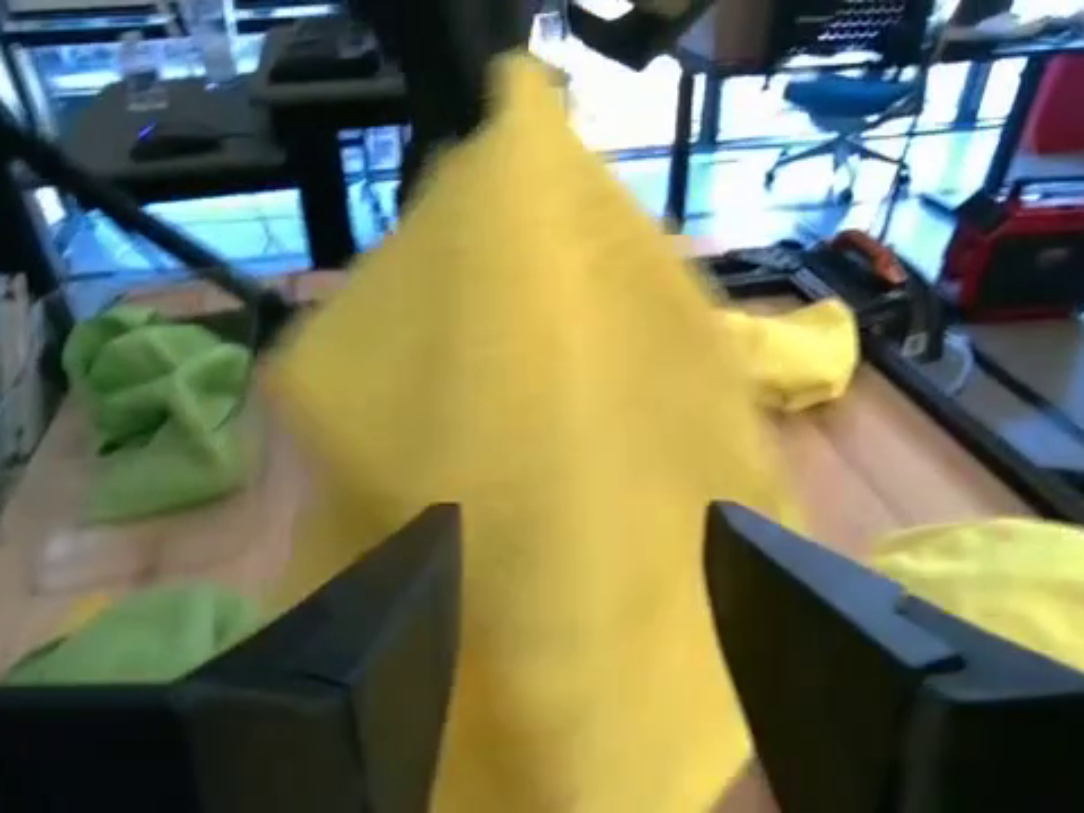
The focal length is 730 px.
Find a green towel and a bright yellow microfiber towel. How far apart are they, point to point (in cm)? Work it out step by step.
Green towel: pixel (156, 373), depth ≈ 56.5 cm
Bright yellow microfiber towel: pixel (506, 382), depth ≈ 13.7 cm
Offset in the image plane ≈ 28.3 cm
Depth offset = 56.5 − 13.7 = 42.8 cm
Total distance = √(offset in the image plane² + depth offset²) = √(28.3² + 42.8²) = 51.3 cm
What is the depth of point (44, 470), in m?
0.574
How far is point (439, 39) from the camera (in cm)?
14.7
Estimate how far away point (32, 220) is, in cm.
60.2
